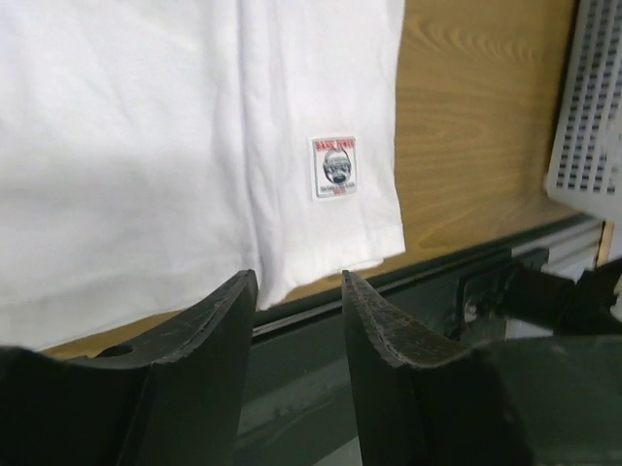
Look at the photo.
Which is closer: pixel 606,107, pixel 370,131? pixel 370,131
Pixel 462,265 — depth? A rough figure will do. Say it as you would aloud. thirty-eight centimetres
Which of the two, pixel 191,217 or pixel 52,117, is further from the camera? pixel 191,217
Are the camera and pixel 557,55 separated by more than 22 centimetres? yes
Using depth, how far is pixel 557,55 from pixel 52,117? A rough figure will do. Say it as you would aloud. forty-eight centimetres
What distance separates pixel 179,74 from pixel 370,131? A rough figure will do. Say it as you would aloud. thirteen centimetres
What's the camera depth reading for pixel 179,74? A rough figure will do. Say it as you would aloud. eighteen centimetres
